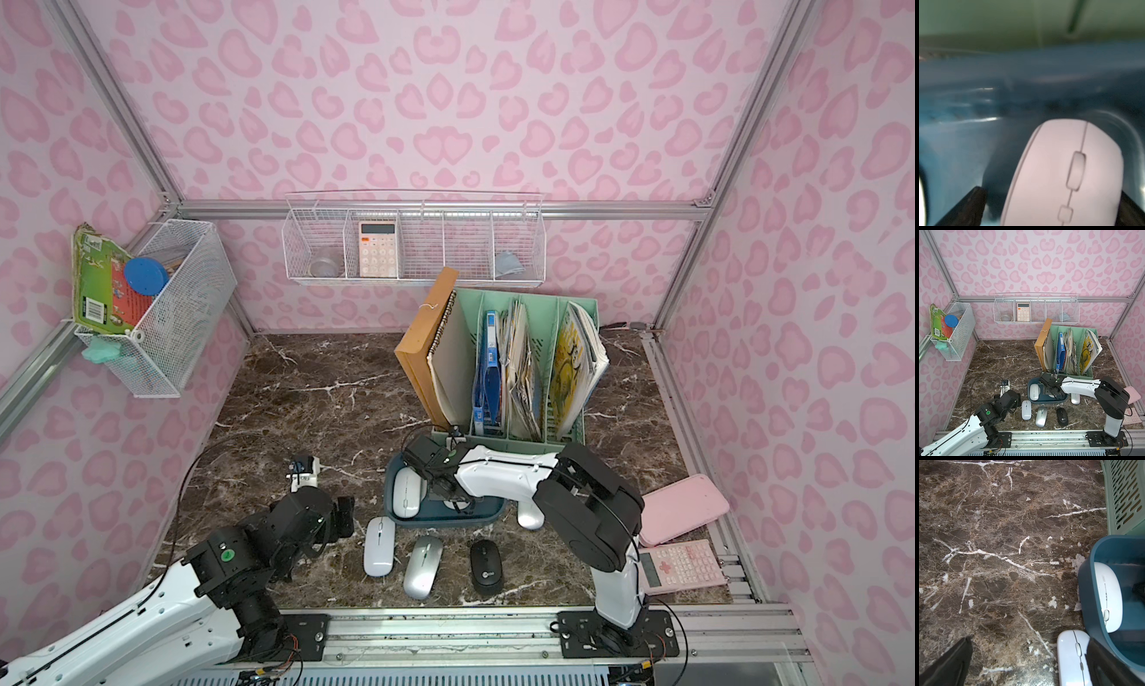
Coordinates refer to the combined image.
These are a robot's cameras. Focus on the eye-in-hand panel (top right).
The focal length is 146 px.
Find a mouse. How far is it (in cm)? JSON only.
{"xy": [1062, 173], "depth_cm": 6.6}
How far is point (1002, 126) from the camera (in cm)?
9.8
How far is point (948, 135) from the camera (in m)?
0.099
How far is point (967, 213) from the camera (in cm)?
7.5
